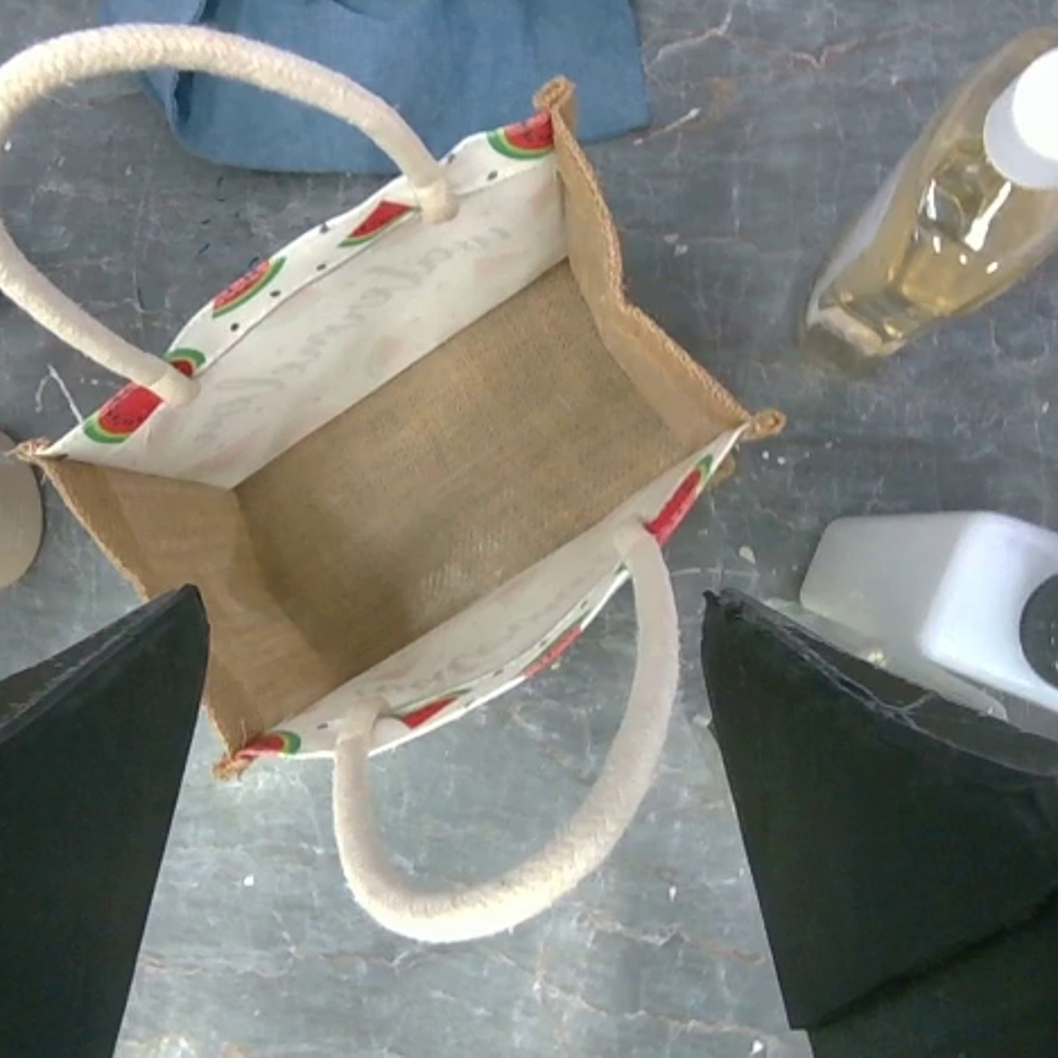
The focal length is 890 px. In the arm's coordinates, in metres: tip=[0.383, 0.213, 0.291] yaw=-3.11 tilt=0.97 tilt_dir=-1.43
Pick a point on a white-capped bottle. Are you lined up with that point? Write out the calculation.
White-capped bottle: at (1011, 163)
Where the gripper would land if it went straight down: (532, 596)
Offset right in the image ≈ 0.137 m
Offset up in the image ≈ 0.118 m
Image right, in the arm's axes = (cos(yaw), sin(yaw)) = (cos(-3.11), sin(-3.11)) = (-1.000, -0.032)
Image up, in the arm's axes = (-sin(yaw), cos(yaw)) = (0.032, -1.000)
Move = offset right × image right + offset up × image up = 0.137 × (-1.000, -0.032) + 0.118 × (0.032, -1.000) = (-0.133, -0.122) m
Goal = tip + move = (0.383, 0.213) + (-0.133, -0.122) = (0.250, 0.091) m
Distance to move = √((-0.133)² + (-0.122)²) = 0.180 m
Lined up (within 0.02 m)? 0.180 ≥ 0.02, so no
